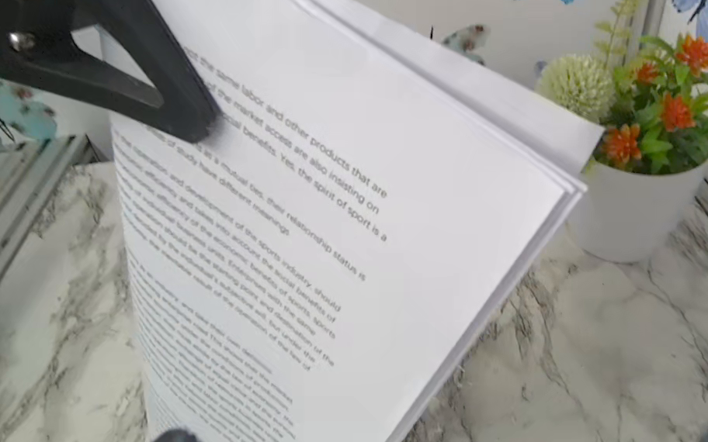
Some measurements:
[request] Which is the more distant of pixel (568, 175) and pixel (80, 91)?
[reply] pixel (80, 91)
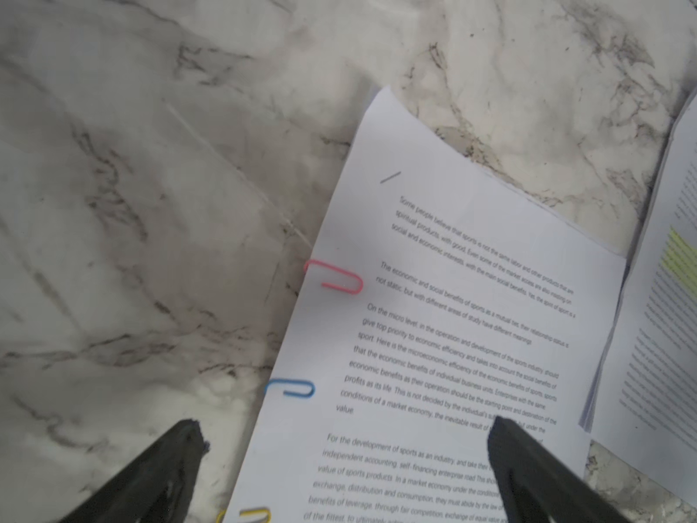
[request] Which is the more distant of pixel (134, 119) and pixel (622, 331)?
[reply] pixel (622, 331)
